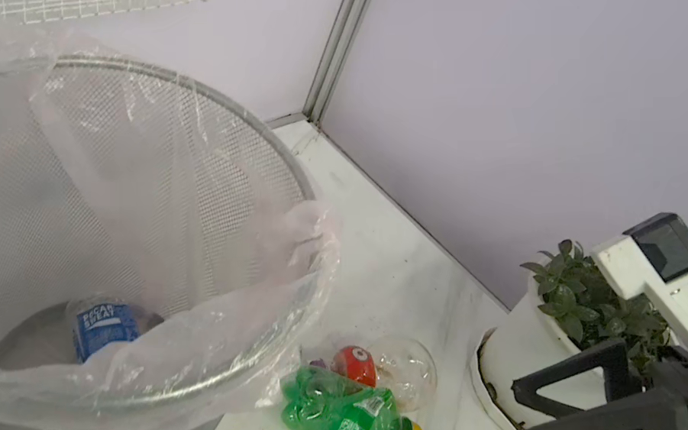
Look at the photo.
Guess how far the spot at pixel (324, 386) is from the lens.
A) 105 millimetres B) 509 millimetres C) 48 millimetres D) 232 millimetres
B
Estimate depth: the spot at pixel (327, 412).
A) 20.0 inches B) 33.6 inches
A
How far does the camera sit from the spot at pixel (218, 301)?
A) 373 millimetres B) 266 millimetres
B
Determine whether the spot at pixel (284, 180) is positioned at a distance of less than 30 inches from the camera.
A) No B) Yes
B
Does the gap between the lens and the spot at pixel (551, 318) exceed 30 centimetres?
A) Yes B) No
A
